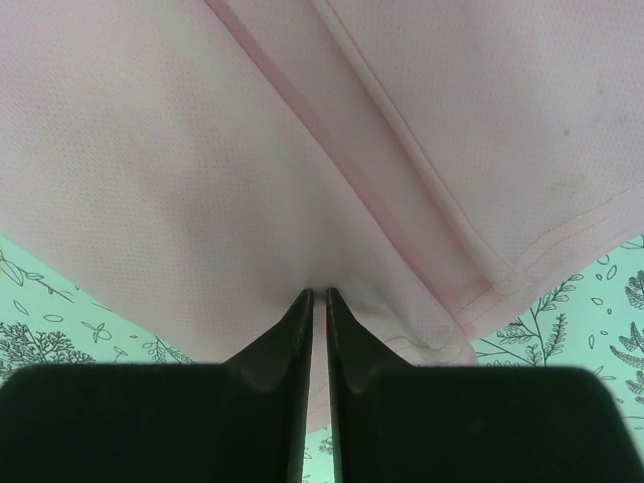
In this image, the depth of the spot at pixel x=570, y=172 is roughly 0.121 m.
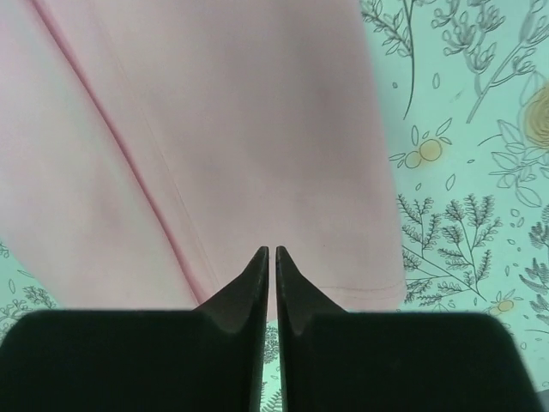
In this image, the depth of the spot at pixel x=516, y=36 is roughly 0.150 m.
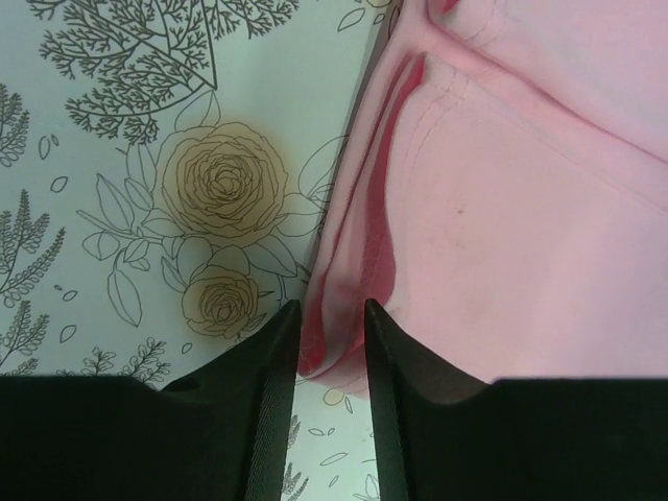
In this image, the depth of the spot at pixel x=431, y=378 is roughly 0.078 m.
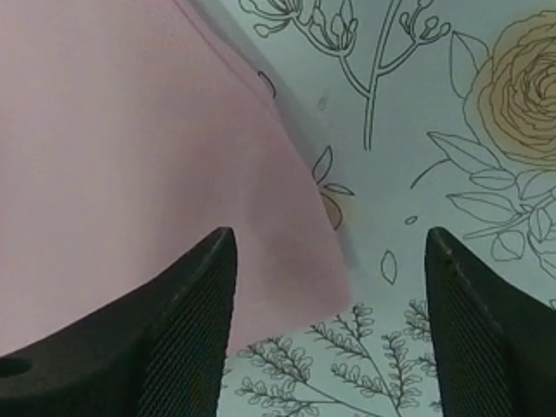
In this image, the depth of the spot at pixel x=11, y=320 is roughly 0.201 m.
